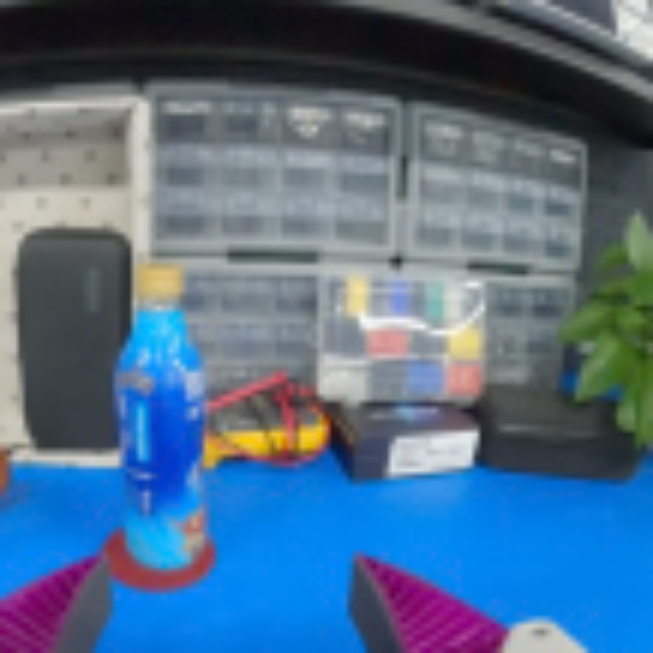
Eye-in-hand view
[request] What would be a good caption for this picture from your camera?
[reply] A robot gripper faces a tidy blue workbench with a drink bottle and storage drawers.
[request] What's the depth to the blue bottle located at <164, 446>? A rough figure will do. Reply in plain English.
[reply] It's roughly 13 in from the lens.
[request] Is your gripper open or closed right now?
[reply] It's open.
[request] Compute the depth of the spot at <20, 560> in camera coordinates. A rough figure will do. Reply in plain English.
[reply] Approximately 13 in.
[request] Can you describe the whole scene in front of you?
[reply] I'm looking at a bright blue work surface with a blue-labelled bottle standing on a dark red round coaster. Behind it are a yellow device with red and black leads, some dark boxes, a clear case of colourful pieces and stacked grey drawer organizers. A black case stands on the left and a leafy green plant is on the right.
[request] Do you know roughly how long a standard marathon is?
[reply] About 42 kilometres.
